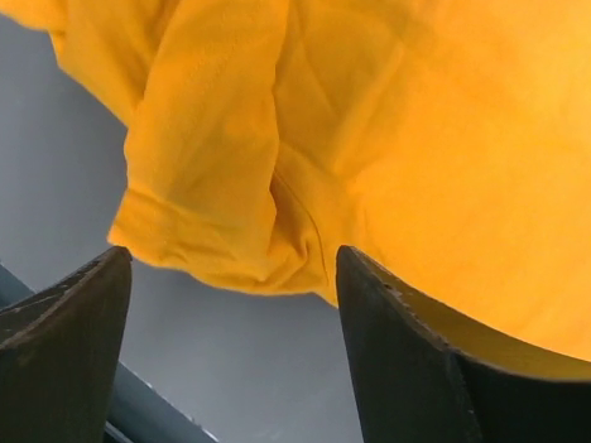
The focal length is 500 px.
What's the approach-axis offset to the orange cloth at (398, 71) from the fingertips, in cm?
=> 6.5 cm
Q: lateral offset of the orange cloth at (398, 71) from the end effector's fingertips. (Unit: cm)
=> 5.9 cm right
